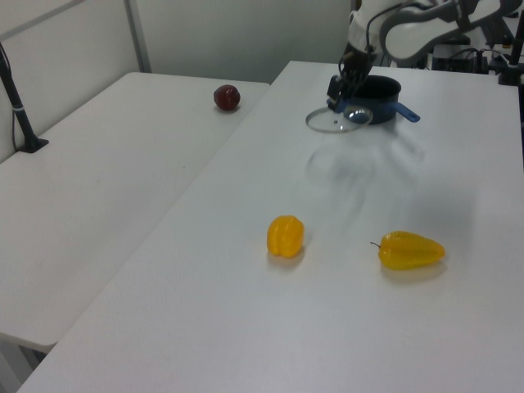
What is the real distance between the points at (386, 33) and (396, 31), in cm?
2.3
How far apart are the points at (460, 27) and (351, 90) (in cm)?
37.3
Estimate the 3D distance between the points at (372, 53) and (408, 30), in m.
0.182
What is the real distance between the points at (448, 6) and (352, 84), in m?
0.370
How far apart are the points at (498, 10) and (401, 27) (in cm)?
16.6
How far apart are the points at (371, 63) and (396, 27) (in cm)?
19.6
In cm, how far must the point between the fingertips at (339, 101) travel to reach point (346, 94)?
2.9
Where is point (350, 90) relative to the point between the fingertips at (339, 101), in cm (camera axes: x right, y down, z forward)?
2.6, -2.6, -0.3
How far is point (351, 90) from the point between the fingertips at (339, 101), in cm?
4.0
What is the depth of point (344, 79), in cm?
118.8
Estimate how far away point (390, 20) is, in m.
0.965
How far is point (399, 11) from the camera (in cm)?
95.1
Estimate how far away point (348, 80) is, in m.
1.188
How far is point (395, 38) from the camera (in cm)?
96.0
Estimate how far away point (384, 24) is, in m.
0.982
